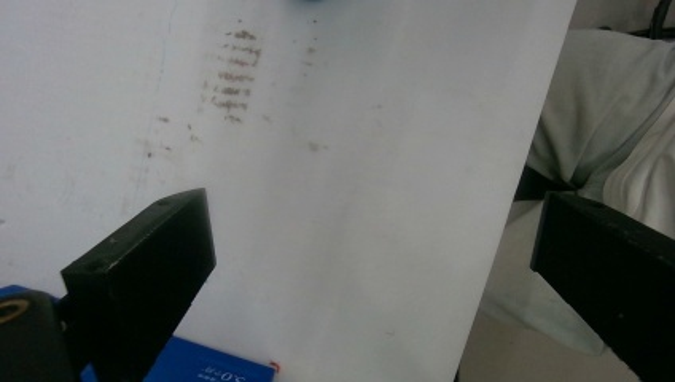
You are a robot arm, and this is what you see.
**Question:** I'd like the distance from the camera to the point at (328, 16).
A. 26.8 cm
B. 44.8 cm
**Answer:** A.

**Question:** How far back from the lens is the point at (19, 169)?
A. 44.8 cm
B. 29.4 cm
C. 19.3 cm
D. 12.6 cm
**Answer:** B.

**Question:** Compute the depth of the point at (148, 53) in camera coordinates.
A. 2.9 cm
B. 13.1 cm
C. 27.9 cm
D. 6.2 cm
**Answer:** C.

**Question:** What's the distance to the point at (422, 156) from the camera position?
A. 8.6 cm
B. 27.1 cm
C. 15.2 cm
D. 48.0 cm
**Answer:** B.

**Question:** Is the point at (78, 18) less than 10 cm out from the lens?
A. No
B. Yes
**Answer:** A.

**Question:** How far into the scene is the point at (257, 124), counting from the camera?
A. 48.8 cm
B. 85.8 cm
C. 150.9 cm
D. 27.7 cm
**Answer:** D.

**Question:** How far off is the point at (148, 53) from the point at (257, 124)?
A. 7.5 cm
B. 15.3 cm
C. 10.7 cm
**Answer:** C.

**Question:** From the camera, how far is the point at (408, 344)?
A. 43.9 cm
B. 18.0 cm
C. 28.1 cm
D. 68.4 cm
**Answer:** C.

